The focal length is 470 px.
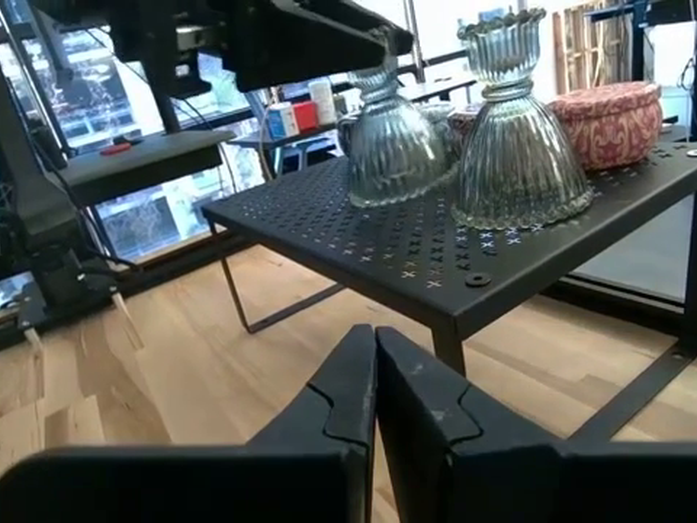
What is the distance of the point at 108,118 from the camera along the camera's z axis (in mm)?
3061

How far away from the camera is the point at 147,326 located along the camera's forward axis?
1.793 ft

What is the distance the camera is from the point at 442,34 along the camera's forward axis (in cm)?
366.6

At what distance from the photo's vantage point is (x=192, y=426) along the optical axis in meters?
0.360

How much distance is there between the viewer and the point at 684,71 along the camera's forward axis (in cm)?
301.2

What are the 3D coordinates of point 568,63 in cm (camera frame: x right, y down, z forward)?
(194.9, -176.0, 423.7)

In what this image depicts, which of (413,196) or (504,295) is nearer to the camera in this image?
(504,295)

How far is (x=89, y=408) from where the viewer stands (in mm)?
412

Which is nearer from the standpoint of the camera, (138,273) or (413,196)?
(413,196)

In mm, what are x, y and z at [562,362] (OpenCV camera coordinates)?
(150, 71, 336)

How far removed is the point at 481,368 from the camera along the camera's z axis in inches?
13.78

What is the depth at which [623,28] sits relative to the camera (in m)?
3.640

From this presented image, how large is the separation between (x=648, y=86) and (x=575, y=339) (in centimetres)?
18.1

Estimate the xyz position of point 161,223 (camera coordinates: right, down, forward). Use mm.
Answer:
(-1331, -273, 3328)

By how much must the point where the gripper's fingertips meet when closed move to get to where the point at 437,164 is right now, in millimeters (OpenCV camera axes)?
(45, -76, 175)

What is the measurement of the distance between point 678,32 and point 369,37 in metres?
3.844

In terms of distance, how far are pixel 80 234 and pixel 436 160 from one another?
1.685 feet

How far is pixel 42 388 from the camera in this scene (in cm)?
46.2

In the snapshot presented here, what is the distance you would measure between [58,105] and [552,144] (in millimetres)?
3437

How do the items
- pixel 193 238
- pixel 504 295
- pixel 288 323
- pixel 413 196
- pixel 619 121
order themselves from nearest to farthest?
1. pixel 504 295
2. pixel 619 121
3. pixel 413 196
4. pixel 288 323
5. pixel 193 238

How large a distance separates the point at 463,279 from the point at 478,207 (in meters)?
0.062

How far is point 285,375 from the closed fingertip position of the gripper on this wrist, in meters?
0.301

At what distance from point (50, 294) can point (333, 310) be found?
396 millimetres

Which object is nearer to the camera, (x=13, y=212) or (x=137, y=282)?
(x=13, y=212)

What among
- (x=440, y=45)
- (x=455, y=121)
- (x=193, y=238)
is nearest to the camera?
(x=455, y=121)

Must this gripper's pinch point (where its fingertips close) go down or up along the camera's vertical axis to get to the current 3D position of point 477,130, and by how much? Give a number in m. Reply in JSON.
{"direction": "up", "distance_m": 0.086}

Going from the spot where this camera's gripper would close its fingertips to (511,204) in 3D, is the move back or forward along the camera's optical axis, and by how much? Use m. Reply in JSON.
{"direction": "forward", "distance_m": 0.114}
